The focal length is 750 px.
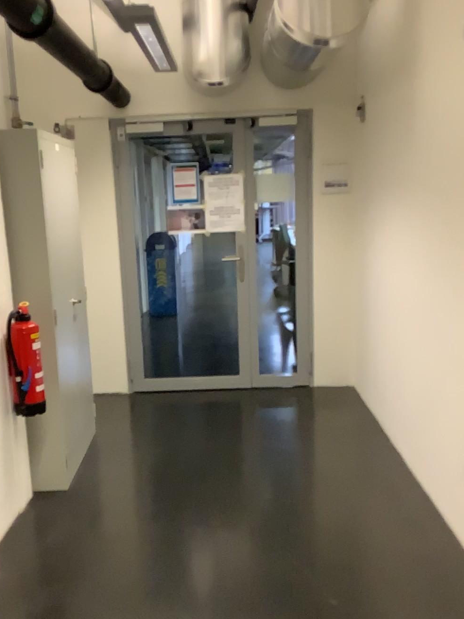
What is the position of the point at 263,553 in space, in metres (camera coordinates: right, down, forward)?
(0.14, 1.06, 3.22)

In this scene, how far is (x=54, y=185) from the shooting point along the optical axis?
3.93 metres

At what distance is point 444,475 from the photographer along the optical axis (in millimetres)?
3468

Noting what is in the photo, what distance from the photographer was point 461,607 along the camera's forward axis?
2.78 m

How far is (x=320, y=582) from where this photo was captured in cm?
297

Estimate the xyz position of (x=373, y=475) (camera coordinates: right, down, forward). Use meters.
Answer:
(0.77, 0.91, 4.09)

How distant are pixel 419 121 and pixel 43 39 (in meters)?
1.86

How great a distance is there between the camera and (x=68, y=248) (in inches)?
157

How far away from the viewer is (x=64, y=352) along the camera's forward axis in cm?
395

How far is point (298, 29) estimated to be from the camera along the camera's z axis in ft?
12.8

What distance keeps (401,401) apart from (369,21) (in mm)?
2303

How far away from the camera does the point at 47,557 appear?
10.5 ft

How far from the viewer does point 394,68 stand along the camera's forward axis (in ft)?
14.0

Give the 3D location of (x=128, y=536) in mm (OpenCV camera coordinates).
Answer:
(-479, 1053, 3415)
